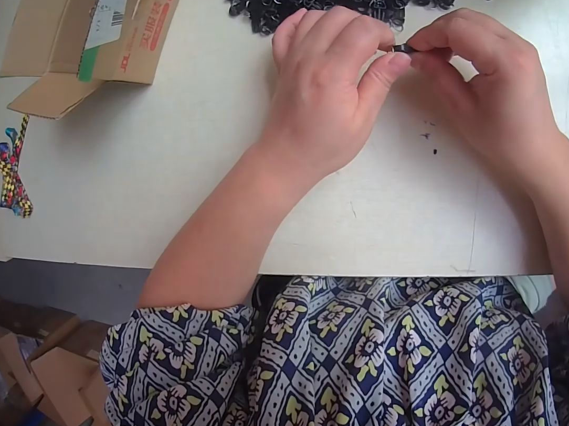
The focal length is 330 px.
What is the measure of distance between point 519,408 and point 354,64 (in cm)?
25.0

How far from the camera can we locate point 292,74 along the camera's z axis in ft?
0.617

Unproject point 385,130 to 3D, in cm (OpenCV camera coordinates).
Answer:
(8.0, -6.8, 24.7)

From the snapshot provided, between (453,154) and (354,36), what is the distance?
13.7 cm

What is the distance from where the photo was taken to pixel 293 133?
198 millimetres

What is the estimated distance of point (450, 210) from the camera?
249mm

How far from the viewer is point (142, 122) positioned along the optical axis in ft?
1.018

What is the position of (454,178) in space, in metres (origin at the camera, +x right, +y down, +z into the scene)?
(0.139, -0.031, 0.241)

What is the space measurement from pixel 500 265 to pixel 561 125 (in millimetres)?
144

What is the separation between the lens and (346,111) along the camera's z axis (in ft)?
0.595

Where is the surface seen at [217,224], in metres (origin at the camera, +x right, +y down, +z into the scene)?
(-0.049, 0.008, 0.235)

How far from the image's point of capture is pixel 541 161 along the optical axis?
147 millimetres

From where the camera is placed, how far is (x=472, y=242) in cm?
24.7

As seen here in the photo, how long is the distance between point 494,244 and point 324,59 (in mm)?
211

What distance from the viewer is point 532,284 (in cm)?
37.3

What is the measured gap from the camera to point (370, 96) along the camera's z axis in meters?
0.183
